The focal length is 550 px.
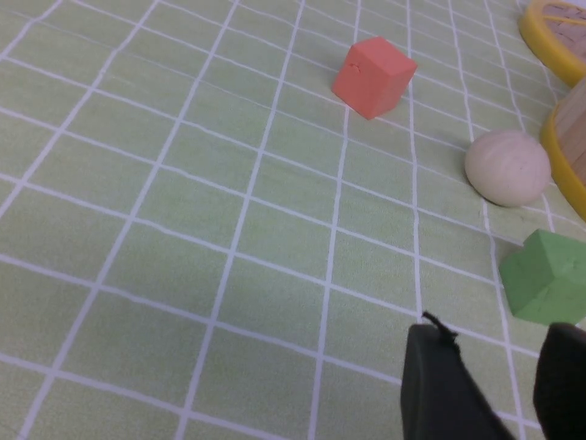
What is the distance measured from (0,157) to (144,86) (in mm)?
94

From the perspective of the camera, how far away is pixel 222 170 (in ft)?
0.936

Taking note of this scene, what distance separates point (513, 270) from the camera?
0.978 feet

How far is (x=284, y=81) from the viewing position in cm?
36.3

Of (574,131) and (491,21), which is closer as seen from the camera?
(574,131)

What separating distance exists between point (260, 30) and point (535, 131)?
22.7 cm

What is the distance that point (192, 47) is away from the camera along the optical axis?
35.1cm

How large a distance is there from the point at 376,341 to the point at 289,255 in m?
0.056

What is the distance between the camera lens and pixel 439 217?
1.061ft

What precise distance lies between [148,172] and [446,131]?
222mm

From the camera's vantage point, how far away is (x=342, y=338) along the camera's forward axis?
240 millimetres

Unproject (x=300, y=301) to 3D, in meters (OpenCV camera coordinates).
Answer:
(0.003, 0.036, 0.246)

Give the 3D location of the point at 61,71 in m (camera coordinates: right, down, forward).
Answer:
(-0.123, -0.079, 0.292)

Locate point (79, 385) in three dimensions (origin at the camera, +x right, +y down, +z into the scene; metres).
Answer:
(-0.073, 0.057, 0.188)

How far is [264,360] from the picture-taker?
0.219 metres

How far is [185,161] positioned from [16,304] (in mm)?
110

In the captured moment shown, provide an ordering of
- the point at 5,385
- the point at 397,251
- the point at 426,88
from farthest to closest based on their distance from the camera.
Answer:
1. the point at 426,88
2. the point at 397,251
3. the point at 5,385

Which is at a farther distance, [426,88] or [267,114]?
[426,88]

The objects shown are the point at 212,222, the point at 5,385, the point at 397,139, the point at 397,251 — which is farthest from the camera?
the point at 397,139

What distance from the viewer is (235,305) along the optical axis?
0.232m

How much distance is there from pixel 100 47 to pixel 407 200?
0.651 ft

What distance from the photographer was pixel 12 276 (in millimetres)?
206

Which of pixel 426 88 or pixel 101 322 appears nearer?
pixel 101 322
